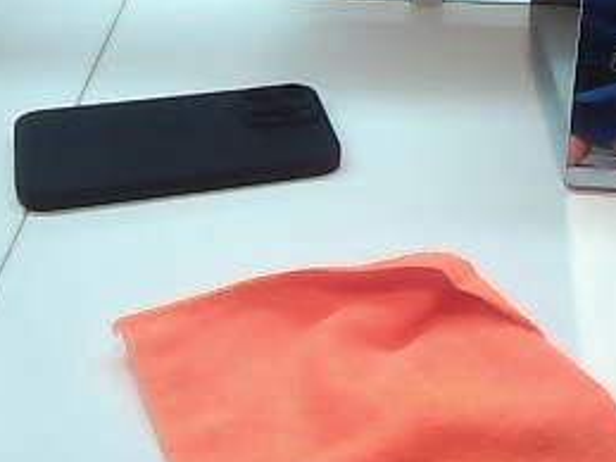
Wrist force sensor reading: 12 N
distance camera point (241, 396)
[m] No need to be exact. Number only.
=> 0.43
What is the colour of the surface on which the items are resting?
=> White
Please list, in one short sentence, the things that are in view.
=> A black phone, an orange cloth and part of a grey-edged object with a dark, picture-like face are in view on a pale surface.
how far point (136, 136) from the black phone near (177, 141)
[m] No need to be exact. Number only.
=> 0.02
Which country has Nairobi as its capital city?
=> Kenya
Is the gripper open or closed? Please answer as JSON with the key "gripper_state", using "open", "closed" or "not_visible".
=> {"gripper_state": "not_visible"}
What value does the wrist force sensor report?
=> 12 N
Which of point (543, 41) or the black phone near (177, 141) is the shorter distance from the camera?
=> black phone near (177, 141)
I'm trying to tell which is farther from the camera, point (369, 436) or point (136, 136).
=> point (136, 136)
